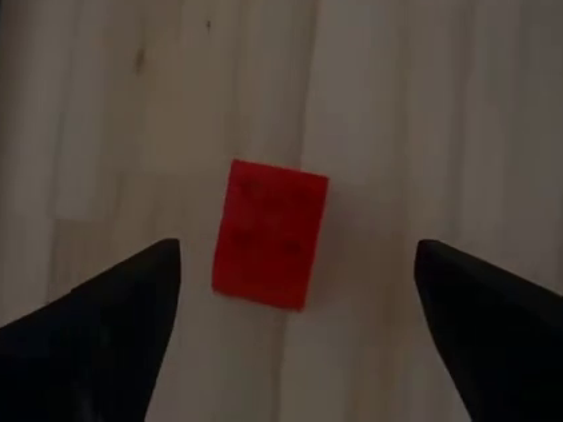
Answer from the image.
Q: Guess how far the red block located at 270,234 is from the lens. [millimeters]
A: 136 millimeters
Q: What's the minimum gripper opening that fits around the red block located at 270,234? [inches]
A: 1.2 inches
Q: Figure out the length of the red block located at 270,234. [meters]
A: 0.046 meters
